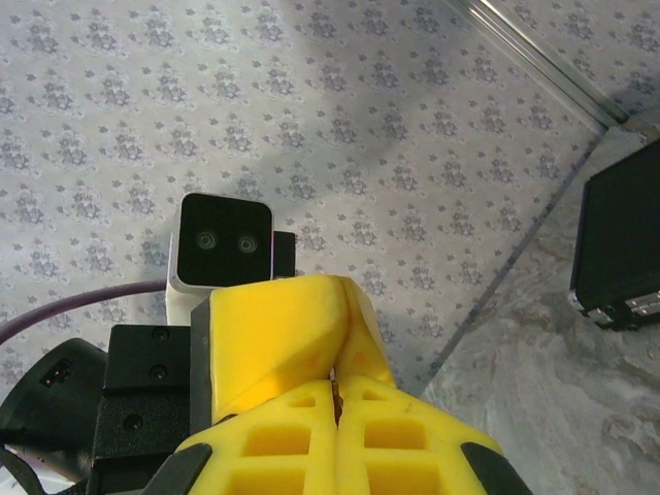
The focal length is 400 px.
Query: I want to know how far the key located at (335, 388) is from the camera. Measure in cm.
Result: 8.5
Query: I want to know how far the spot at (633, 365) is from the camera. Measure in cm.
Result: 37.4
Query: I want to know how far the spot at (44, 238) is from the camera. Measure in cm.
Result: 63.6
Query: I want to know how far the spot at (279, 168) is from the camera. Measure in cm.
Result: 66.3
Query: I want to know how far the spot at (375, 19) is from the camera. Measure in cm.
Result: 66.1
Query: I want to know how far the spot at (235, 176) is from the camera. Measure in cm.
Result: 65.7
